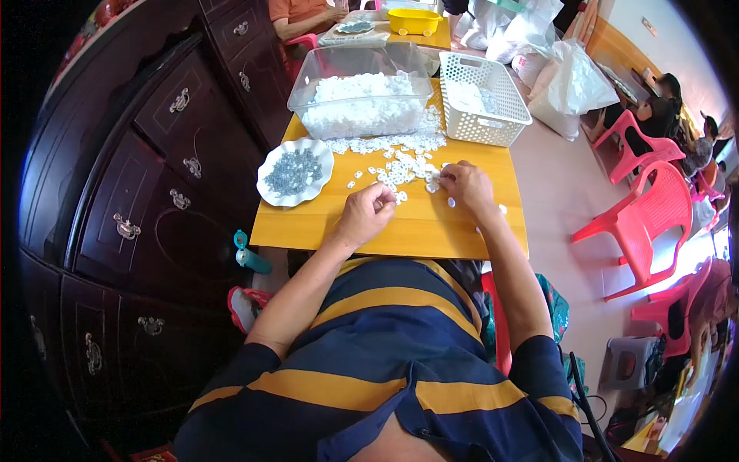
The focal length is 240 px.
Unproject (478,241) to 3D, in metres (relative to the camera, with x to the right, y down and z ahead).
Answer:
(0.185, 0.018, 0.452)

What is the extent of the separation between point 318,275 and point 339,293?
6.7 centimetres

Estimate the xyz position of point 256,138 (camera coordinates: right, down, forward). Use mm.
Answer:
(-525, -382, 810)

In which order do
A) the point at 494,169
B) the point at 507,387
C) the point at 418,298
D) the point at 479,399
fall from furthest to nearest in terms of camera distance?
1. the point at 494,169
2. the point at 418,298
3. the point at 507,387
4. the point at 479,399

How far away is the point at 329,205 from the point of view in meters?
0.480

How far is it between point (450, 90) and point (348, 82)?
305mm

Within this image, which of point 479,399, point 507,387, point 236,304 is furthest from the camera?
point 236,304

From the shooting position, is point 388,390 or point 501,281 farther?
point 501,281

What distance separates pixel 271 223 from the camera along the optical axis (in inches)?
18.49

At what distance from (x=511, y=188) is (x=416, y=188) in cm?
23.0

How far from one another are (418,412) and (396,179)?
42.8 centimetres

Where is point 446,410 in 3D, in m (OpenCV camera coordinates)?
(0.058, 0.169, 0.173)

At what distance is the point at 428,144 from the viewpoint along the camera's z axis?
1.727ft

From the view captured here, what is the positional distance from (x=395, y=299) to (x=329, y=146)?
1.263 ft

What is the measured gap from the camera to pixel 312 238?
45.4cm

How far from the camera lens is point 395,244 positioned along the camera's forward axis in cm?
45.6

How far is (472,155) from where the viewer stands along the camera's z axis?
0.519 m

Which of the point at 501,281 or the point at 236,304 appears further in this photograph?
the point at 236,304

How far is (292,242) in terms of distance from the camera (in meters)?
0.454

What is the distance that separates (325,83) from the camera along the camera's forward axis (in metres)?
0.567

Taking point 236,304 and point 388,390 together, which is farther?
point 236,304

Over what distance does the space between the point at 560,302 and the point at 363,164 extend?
2.417 feet

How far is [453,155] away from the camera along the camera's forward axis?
51.9 cm
